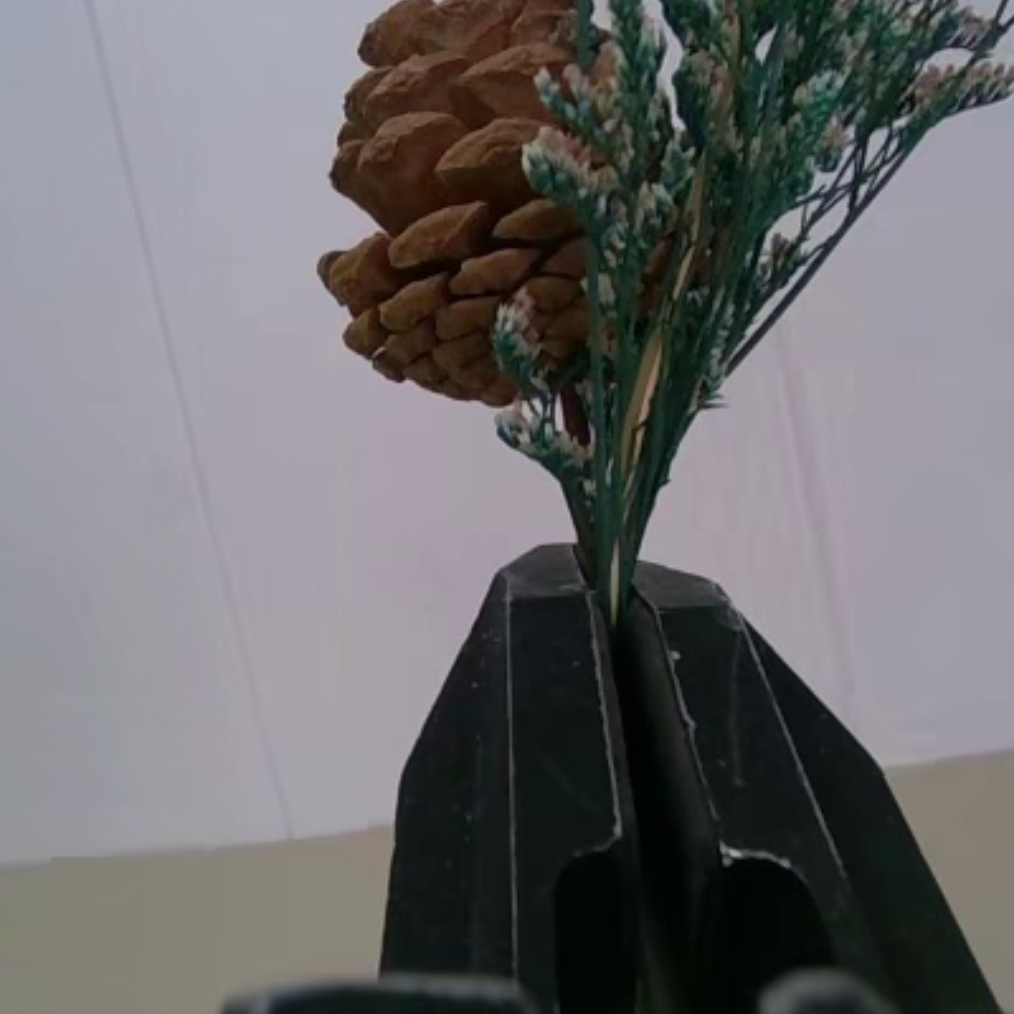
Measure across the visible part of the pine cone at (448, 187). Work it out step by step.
Actual span: about 4.0 cm
Endpoints: (442, 1), (456, 396)
Span in the image = sqrt((456 - 442)^2 + (396 - 1)^2) = 395 px
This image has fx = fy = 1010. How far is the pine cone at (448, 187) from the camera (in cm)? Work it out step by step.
Distance from the camera = focal length * actual span / span in the image = 1010 * 4.0 / 395 = 10.2 cm
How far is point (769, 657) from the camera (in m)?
0.074
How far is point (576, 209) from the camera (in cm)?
8.7
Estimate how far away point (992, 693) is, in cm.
59.4
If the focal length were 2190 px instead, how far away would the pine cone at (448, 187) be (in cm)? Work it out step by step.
Distance from the camera = focal length * actual span / span in the image = 2190 * 4.0 / 395 = 22.2 cm
